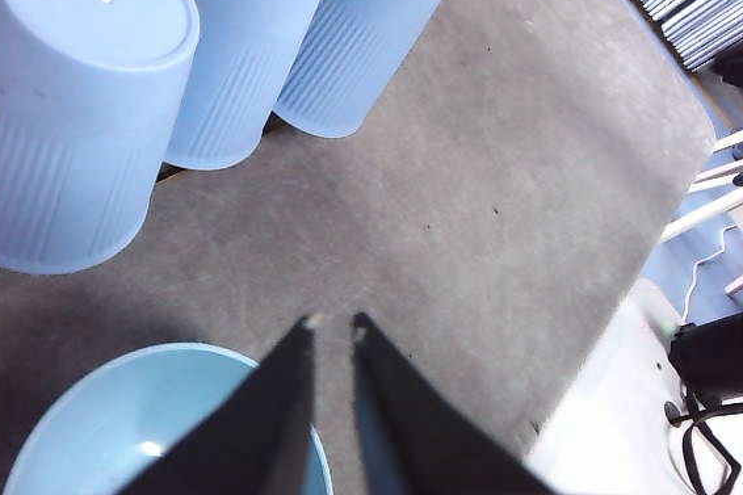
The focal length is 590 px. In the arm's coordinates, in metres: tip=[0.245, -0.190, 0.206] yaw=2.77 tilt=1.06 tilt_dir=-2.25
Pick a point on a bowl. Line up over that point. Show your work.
Bowl: pixel (155, 441)
Spot straight below the gripper: (130, 486)
Gap right in the image: about 0.004 m
Gap up in the image: about 0.015 m
Image right, in the arm's axes = (cos(yaw), sin(yaw)) = (cos(2.77), sin(2.77)) = (-0.932, 0.363)
Image up, in the arm's axes = (-sin(yaw), cos(yaw)) = (-0.363, -0.932)
Move = gap right * image right + gap up * image up = 0.004 * (-0.932, 0.363) + 0.015 * (-0.363, -0.932) = (-0.009, -0.013) m
Target = tip + move = (0.245, -0.190) + (-0.009, -0.013) = (0.236, -0.203) m
Length of the move = sqrt((-0.009)^2 + (-0.013)^2) = 0.016 m
Lined up before moving (within 0.02 m)? 0.016 < 0.02, so yes
